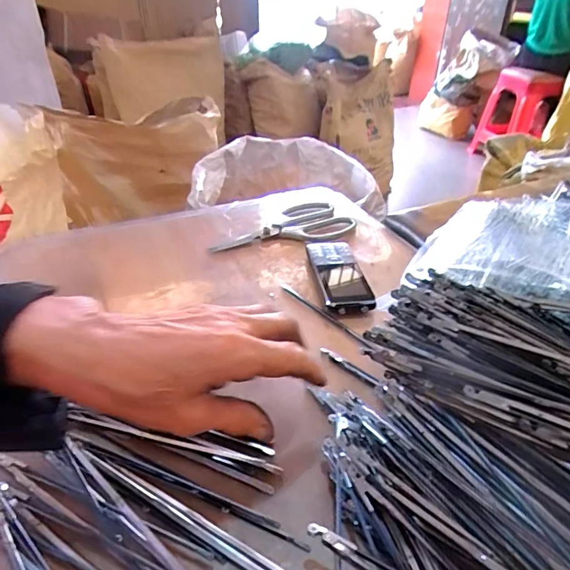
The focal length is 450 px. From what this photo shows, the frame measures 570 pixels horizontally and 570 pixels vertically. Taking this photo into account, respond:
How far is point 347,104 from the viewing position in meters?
1.896

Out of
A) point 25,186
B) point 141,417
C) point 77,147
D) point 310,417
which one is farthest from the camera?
point 77,147

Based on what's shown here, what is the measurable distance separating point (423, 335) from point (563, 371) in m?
0.090

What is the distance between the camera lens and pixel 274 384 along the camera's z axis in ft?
1.218

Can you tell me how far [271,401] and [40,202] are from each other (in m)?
0.696

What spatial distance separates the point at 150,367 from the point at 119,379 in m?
0.016

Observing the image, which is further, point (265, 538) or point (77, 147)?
point (77, 147)

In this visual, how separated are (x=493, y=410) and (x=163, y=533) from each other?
0.710ft

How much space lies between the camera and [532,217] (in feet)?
1.571

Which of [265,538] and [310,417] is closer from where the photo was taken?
[265,538]

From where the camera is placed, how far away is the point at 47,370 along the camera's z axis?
223 mm

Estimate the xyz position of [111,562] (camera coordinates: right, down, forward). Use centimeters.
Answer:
(-10.0, 16.0, 25.7)

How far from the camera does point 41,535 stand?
0.267 m

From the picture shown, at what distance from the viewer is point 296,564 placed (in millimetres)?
260

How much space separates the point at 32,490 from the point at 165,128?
70.5 cm

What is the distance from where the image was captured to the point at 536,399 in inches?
10.93

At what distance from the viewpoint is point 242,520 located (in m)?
0.279

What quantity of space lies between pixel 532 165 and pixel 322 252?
100.8 cm

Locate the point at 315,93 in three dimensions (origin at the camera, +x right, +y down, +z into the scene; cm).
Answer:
(12.6, -79.4, 184.8)

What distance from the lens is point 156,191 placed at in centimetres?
93.2

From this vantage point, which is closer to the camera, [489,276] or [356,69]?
[489,276]

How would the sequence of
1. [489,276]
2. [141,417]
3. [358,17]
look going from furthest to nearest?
[358,17], [489,276], [141,417]

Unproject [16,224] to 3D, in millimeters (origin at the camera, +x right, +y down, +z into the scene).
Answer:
(-446, -101, 741)
